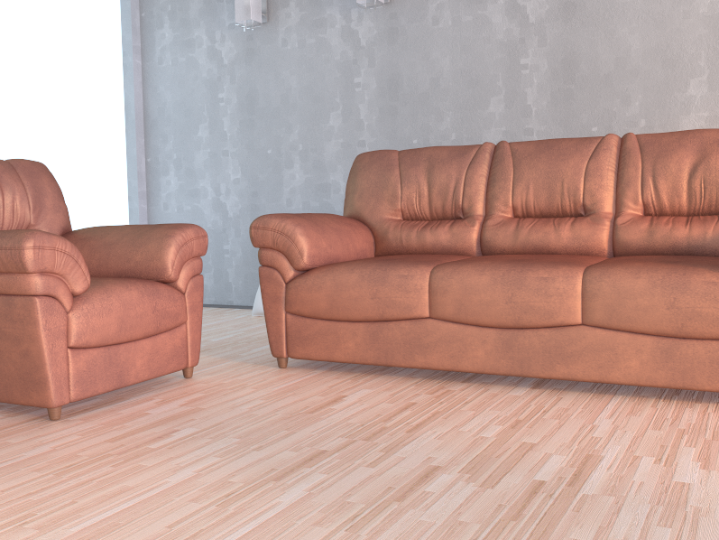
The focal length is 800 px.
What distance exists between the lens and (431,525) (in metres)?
1.69

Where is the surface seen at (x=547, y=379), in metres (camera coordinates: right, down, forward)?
(0.71, 0.42, 3.08)

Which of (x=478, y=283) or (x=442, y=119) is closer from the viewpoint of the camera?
(x=478, y=283)

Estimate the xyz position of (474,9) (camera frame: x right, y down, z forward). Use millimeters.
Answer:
(667, -1507, 4651)

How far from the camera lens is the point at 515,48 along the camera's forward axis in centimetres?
456

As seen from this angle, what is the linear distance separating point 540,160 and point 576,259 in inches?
26.0

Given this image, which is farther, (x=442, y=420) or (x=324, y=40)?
(x=324, y=40)

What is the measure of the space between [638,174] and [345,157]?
2.16 metres

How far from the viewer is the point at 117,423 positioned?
2528 mm

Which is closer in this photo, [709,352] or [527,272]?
[709,352]

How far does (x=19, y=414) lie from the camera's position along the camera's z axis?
2.67 m

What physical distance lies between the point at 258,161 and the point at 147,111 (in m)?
1.04

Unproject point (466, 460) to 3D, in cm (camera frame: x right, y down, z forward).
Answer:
(28, 50, 211)

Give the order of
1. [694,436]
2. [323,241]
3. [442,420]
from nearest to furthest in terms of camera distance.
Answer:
[694,436]
[442,420]
[323,241]

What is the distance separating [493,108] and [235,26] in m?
1.91

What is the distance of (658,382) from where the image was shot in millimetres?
2697

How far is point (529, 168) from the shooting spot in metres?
3.56

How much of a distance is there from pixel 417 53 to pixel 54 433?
3.27 metres

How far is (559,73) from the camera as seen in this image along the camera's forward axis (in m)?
4.47

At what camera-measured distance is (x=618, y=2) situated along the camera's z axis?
4.31 m

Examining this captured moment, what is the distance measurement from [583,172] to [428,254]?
0.75 metres

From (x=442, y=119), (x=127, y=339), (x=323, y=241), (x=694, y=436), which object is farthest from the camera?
(x=442, y=119)

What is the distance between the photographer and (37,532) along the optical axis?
1666 millimetres
